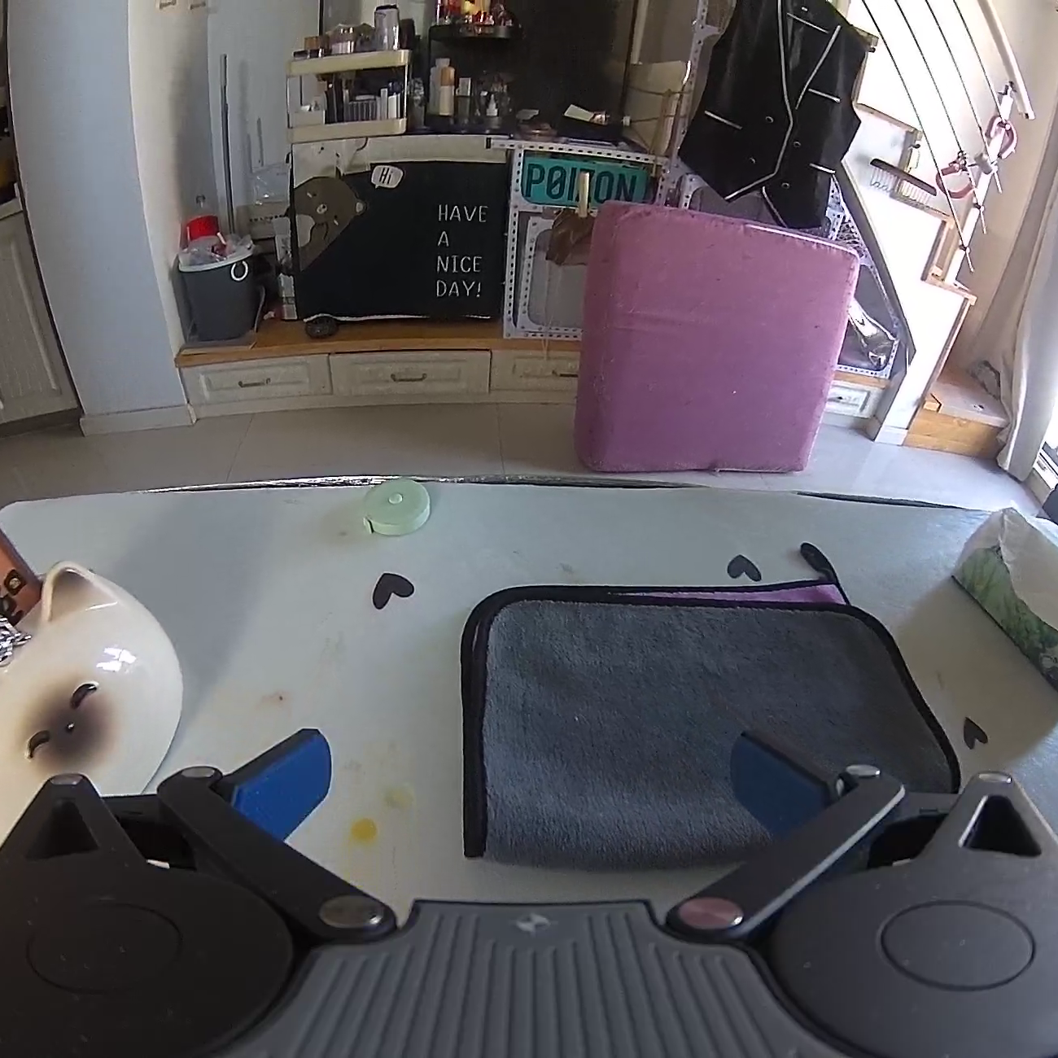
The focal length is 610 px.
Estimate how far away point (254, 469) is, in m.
1.580
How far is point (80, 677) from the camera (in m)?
0.233
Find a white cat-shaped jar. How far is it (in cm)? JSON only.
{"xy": [45, 709], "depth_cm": 21.5}
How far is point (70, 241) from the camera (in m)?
1.144
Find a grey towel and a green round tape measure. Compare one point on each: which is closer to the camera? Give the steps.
Grey towel: at (696, 717), depth: about 34.2 cm
Green round tape measure: at (396, 509), depth: about 42.8 cm
Compare the depths: 34.2 < 42.8
Answer: grey towel
